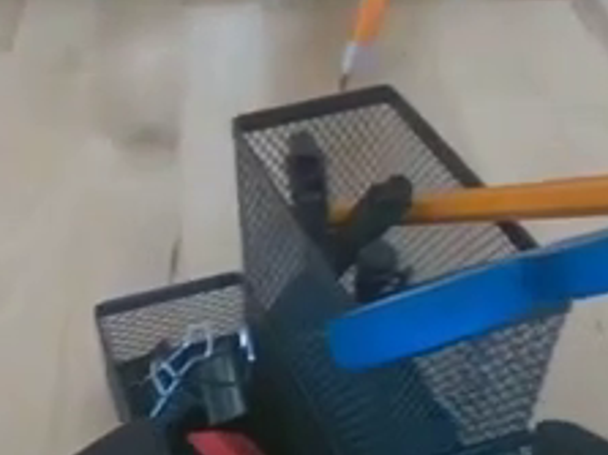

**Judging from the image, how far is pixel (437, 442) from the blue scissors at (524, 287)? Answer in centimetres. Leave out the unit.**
9.0

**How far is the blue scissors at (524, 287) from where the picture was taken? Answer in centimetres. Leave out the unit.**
15.7

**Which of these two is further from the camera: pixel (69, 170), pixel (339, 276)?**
pixel (69, 170)

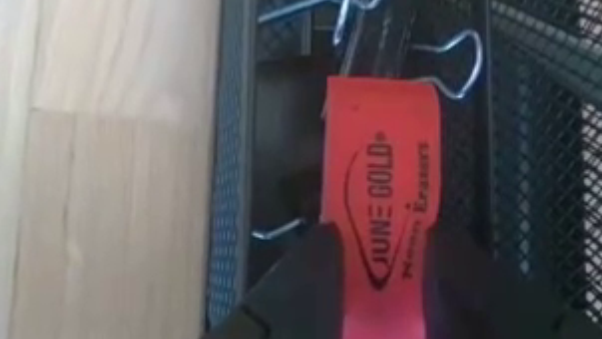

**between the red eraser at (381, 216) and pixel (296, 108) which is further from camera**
pixel (296, 108)

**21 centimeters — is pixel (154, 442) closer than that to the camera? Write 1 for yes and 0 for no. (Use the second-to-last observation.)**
1

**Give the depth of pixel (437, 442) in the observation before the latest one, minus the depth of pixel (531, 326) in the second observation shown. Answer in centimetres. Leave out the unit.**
16.3

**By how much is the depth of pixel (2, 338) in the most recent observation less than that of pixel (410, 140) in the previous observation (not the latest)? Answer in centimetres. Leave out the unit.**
13.8

